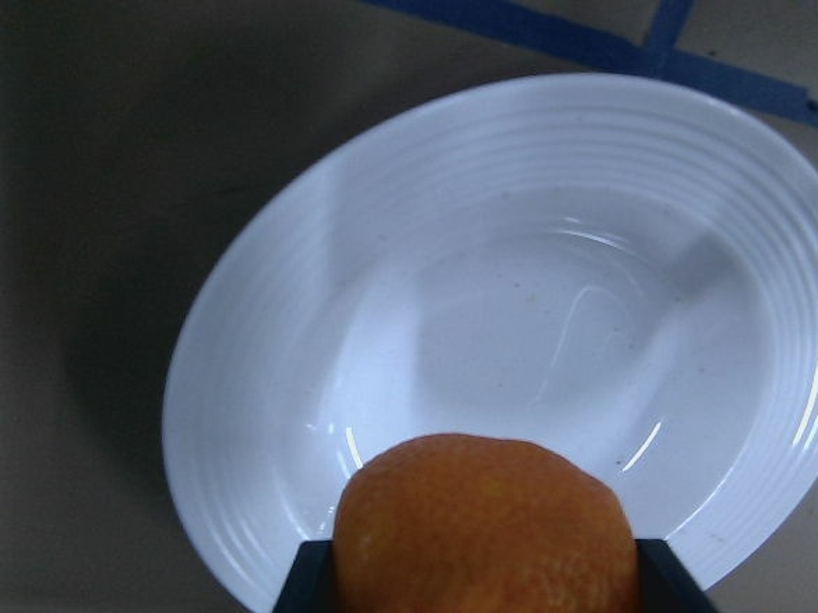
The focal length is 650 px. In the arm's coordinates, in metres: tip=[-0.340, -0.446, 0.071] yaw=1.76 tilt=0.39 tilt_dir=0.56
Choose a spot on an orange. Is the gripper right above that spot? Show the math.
Orange: pixel (485, 557)
Spot straight below the gripper: (431, 405)
Gap right in the picture ≈ -0.002 m
Gap up in the picture ≈ 0.018 m (measured parallel to the ground, though from here the point appears below the landing spot)
Picture right, in the arm's axes = (cos(yaw), sin(yaw)) = (cos(1.76), sin(1.76)) = (-0.188, 0.982)
Picture up, in the arm's axes = (-sin(yaw), cos(yaw)) = (-0.982, -0.188)
Move = gap right × picture right + gap up × picture up = -0.002 × (-0.188, 0.982) + 0.018 × (-0.982, -0.188) = (-0.017, -0.005) m
Goal = tip + move = (-0.340, -0.446) + (-0.017, -0.005) = (-0.357, -0.451) m
Distance to move = √((-0.017)² + (-0.005)²) = 0.018 m
Lined up (within 0.02 m)? 0.018 < 0.02, so yes
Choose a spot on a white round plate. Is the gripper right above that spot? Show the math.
White round plate: pixel (596, 268)
Spot straight below the gripper: (431, 405)
Gap right in the picture ≈ 0.053 m
Gap up in the picture ≈ 0.049 m
Picture right, in the arm's axes = (cos(yaw), sin(yaw)) = (cos(1.76), sin(1.76)) = (-0.188, 0.982)
Picture up, in the arm's axes = (-sin(yaw), cos(yaw)) = (-0.982, -0.188)
Move = gap right × picture right + gap up × picture up = 0.053 × (-0.188, 0.982) + 0.049 × (-0.982, -0.188) = (-0.058, 0.043) m
Goal = tip + move = (-0.340, -0.446) + (-0.058, 0.043) = (-0.398, -0.403) m
Distance to move = √((-0.058)² + 0.043²) = 0.072 m
Lined up (within 0.02 m)? 0.072 ≥ 0.02, so no
